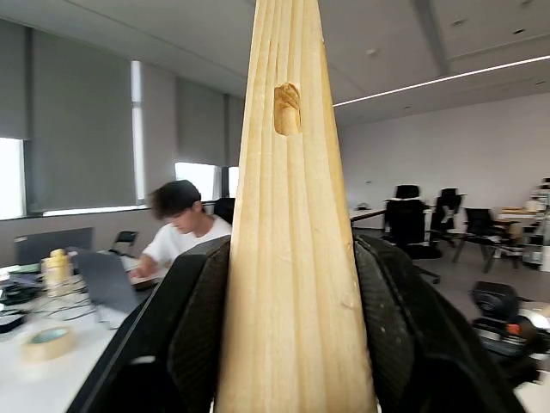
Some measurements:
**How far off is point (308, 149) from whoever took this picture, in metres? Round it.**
0.10

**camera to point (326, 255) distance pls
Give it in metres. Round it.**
0.08

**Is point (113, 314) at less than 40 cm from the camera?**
No

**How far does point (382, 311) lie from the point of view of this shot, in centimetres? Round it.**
6

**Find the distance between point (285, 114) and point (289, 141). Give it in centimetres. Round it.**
2

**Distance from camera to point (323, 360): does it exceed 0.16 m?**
No

